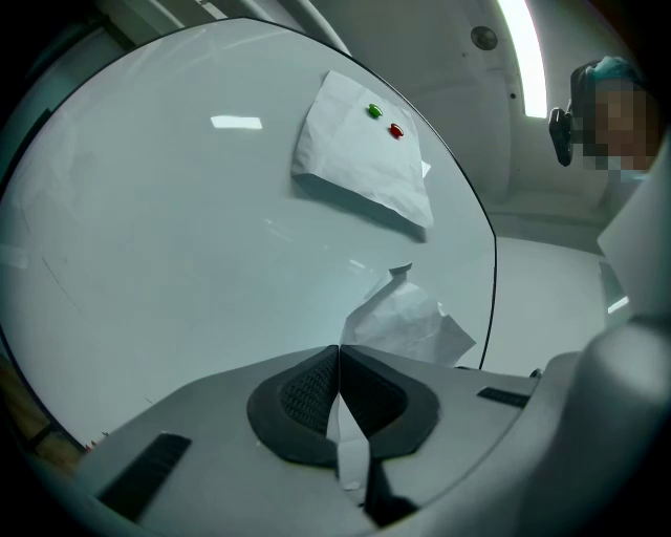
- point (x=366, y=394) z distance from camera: 8 cm.
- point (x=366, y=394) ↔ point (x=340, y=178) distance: 18 cm.
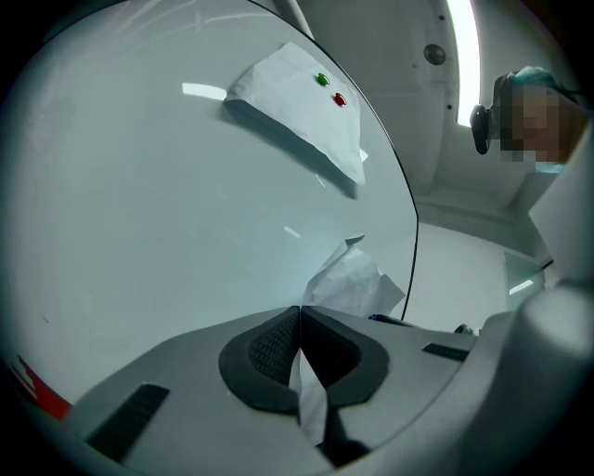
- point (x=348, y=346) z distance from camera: 6 cm.
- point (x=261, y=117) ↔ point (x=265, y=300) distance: 17 cm.
